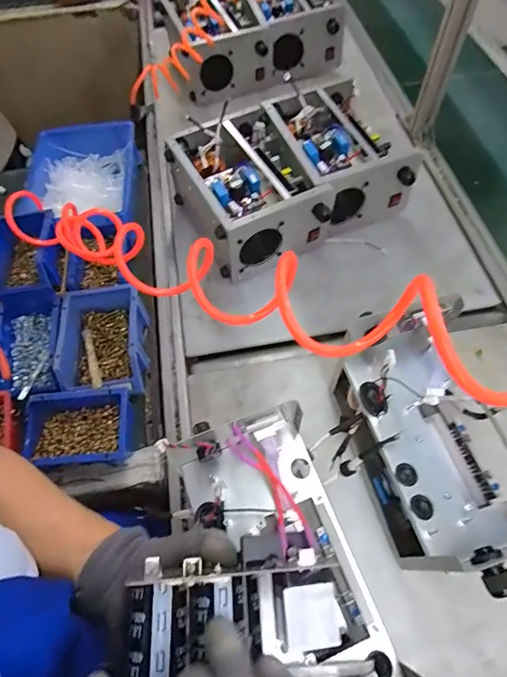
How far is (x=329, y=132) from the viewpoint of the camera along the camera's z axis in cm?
79.0

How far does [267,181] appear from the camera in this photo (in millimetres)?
730

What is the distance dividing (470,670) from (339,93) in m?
1.003

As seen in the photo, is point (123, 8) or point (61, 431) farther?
point (123, 8)

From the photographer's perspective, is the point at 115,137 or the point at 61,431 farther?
the point at 115,137

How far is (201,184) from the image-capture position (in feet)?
2.518

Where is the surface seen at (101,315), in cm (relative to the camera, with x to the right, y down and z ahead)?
(-26.5, -4.1, 71.7)

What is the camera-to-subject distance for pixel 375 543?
596 mm

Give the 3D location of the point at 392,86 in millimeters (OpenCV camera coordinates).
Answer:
(386, -702, 1126)

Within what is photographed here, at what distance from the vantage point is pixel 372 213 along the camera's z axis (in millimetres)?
827

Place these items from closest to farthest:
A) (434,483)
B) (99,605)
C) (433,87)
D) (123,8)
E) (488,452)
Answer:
1. (99,605)
2. (434,483)
3. (488,452)
4. (433,87)
5. (123,8)

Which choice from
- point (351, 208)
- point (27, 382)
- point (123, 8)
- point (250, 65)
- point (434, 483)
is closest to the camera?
point (434, 483)

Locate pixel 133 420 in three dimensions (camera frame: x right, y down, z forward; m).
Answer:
(-0.183, 0.124, 0.628)

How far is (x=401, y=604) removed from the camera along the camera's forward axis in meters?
0.556

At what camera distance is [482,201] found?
2.982ft

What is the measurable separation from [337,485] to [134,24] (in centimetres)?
158.9

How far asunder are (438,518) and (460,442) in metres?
0.141

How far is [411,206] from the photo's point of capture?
0.849 m

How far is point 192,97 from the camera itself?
3.435 ft

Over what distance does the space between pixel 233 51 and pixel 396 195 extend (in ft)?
1.827

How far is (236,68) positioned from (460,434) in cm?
98.0

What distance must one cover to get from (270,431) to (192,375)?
11.74 inches

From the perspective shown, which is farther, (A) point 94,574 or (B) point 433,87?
(B) point 433,87
